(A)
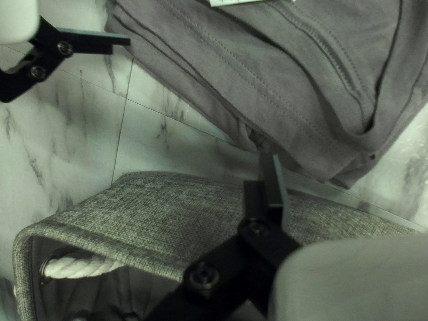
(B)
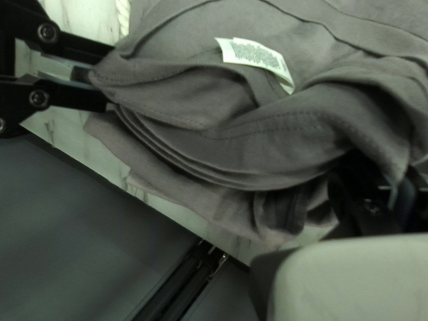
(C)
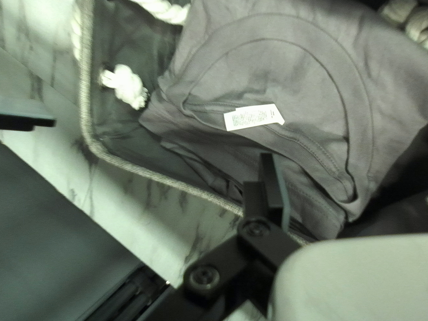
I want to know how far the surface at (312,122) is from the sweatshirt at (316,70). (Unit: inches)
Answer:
1.7 inches
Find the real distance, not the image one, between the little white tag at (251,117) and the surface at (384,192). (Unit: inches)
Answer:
5.1 inches
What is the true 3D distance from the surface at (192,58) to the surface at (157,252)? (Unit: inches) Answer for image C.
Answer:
11.6 inches
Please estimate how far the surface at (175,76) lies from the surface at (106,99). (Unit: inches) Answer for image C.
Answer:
2.7 inches
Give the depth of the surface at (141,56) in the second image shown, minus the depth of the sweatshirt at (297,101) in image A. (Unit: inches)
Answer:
-2.0 inches
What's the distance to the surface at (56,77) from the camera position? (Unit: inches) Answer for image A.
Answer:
12.3 inches
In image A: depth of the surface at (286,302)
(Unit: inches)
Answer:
2.5 inches
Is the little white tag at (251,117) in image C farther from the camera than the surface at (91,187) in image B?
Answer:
no
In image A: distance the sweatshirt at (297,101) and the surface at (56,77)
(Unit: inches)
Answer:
8.9 inches
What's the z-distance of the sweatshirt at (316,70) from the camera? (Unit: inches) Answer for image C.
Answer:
10.5 inches
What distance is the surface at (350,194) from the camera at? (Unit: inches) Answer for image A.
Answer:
9.6 inches
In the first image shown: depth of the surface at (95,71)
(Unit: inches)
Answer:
11.6 inches
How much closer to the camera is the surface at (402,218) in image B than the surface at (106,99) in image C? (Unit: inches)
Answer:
7.6 inches
